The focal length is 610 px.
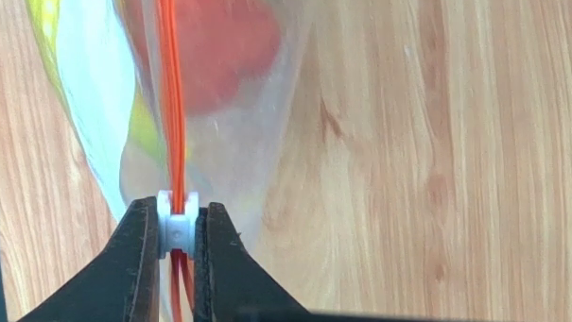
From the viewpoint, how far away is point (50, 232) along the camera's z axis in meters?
0.345

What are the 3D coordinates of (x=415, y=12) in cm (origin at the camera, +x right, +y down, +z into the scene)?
(7.2, -8.5, 36.6)

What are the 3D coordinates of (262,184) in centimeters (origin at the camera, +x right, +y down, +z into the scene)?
(-1.5, 1.4, 35.5)

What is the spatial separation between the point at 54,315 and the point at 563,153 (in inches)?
14.39

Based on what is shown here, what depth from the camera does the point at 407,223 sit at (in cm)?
37.8

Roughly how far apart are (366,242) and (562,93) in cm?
14.1

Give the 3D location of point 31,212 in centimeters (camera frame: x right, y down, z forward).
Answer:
(-15.0, 3.1, 34.2)

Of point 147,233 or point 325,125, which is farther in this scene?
point 325,125

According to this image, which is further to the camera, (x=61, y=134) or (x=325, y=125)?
(x=325, y=125)

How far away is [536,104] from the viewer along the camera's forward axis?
38.3 centimetres

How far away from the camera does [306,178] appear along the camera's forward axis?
0.366 m

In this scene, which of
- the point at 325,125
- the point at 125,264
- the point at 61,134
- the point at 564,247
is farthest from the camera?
the point at 564,247

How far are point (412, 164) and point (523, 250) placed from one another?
8.4 cm

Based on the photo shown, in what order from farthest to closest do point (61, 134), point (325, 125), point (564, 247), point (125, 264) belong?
1. point (564, 247)
2. point (325, 125)
3. point (61, 134)
4. point (125, 264)

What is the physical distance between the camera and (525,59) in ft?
1.244

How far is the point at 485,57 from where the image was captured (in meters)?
0.375

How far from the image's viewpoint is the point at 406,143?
0.373 m

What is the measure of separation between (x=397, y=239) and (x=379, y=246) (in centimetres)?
1.1

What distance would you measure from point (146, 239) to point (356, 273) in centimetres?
27.7

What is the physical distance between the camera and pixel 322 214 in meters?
0.370

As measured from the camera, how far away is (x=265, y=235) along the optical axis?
365 millimetres

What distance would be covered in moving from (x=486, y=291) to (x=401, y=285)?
0.051 metres

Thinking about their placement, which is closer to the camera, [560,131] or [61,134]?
[61,134]
